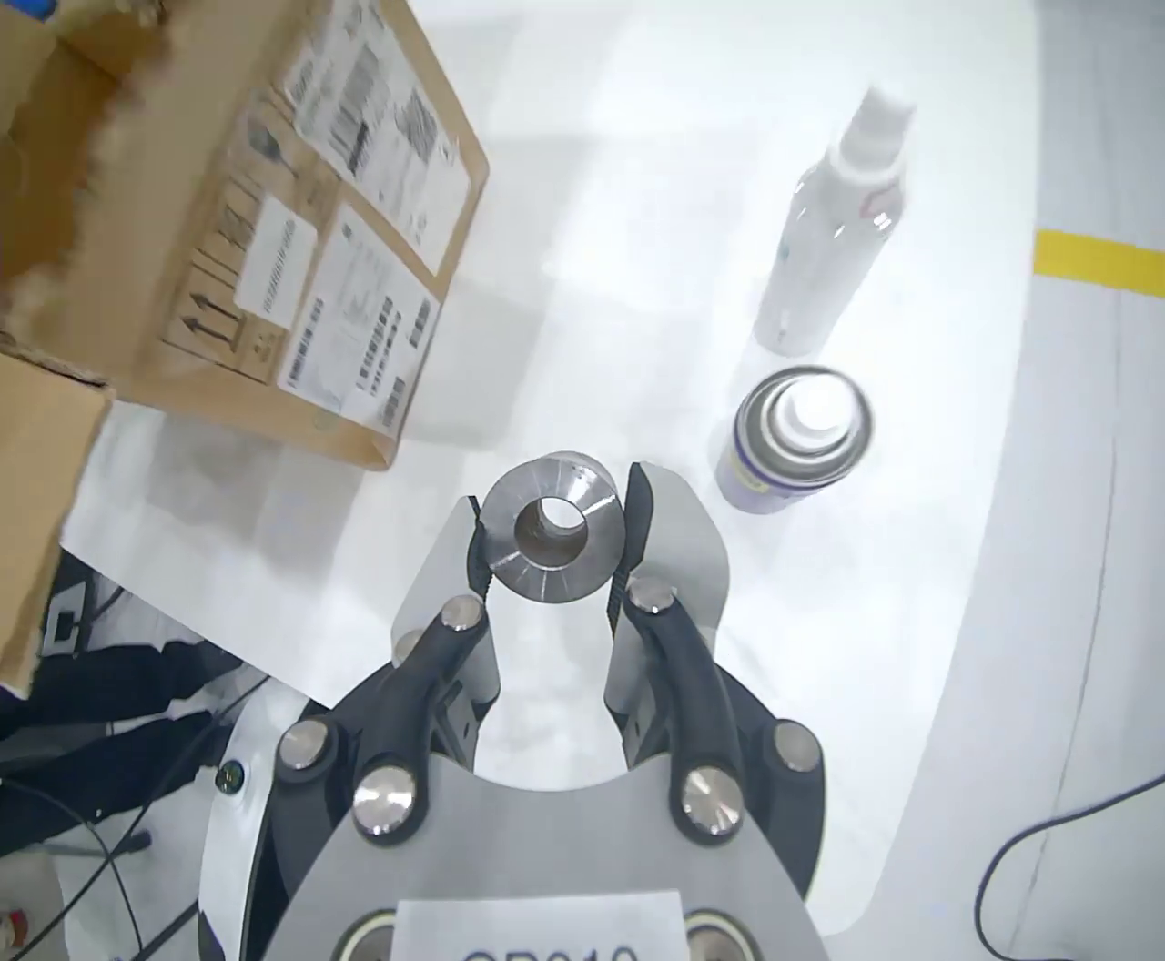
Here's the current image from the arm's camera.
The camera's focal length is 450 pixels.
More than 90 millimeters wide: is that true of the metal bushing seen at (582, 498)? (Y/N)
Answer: N
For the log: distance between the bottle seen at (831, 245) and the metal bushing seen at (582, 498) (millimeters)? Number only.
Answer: 140
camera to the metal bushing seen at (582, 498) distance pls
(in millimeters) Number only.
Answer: 112
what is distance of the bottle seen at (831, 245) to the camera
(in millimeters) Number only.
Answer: 154
